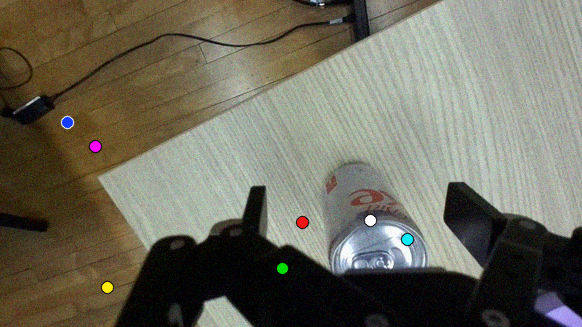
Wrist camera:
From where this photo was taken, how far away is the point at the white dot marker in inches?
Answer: Roughly 7.1 inches from the viewpoint.
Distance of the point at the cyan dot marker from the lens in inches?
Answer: I'd say 7.2 inches.
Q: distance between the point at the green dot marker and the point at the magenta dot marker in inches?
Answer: Close to 45.0 inches.
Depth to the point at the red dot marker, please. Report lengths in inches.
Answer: 11.6 inches.
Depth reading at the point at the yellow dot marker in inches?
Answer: Approximately 46.6 inches.
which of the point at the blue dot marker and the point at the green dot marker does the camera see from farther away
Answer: The point at the blue dot marker is the more distant one.
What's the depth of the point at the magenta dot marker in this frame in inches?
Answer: 41.1 inches, roughly.
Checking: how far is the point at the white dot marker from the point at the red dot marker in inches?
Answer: approx 4.8 inches
